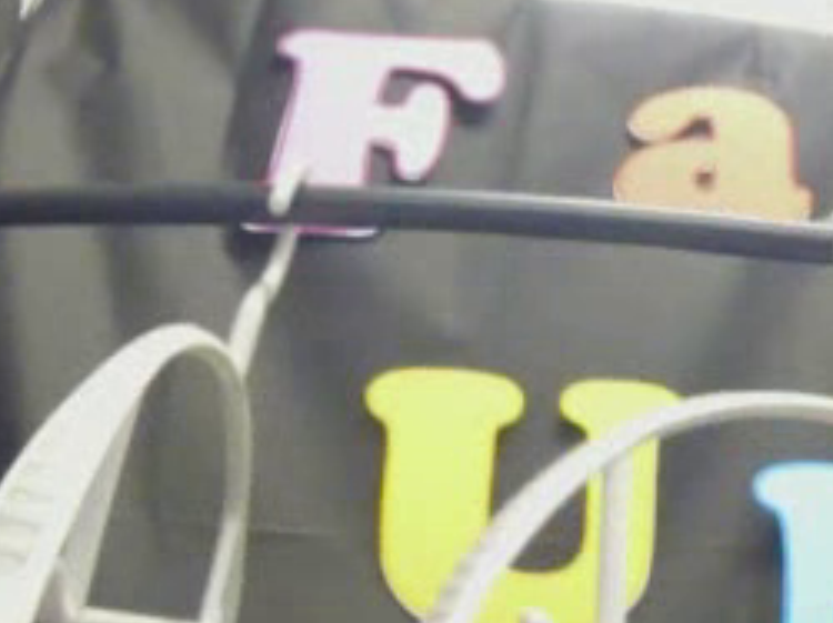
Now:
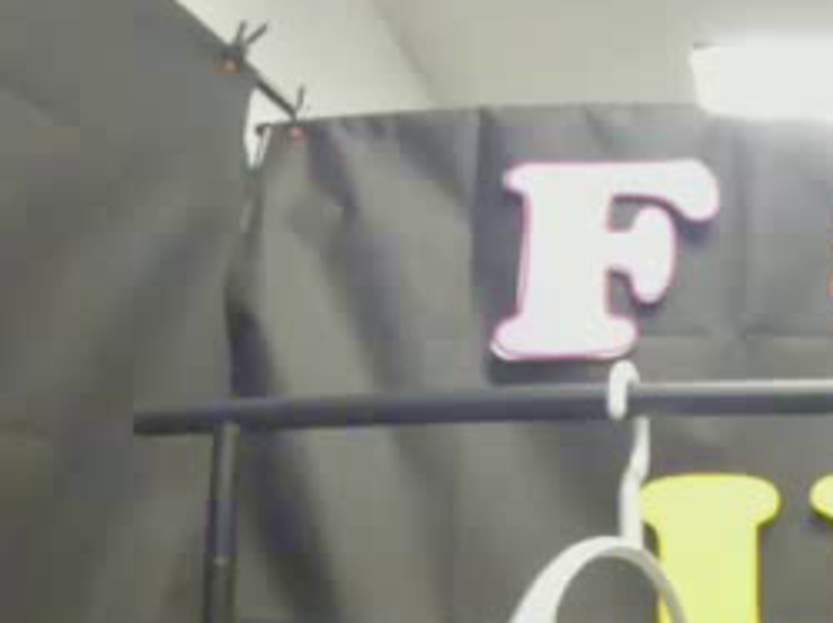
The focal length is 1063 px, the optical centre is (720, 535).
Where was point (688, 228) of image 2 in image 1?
[464, 108]
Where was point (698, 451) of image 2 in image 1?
[441, 342]
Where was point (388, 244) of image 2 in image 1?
[145, 103]
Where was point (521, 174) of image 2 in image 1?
[298, 41]
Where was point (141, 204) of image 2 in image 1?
out of view
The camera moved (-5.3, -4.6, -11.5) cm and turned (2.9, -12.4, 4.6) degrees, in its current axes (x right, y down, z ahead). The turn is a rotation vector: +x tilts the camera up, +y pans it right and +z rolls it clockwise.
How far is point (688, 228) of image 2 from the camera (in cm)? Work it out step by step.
In image 1: (464, 108)
Lens distortion: too large to triangulate
Depth ≈ 139.8 cm
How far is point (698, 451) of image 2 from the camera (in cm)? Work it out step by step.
In image 1: (441, 342)
Lens distortion: too large to triangulate
Depth ≈ 117.8 cm
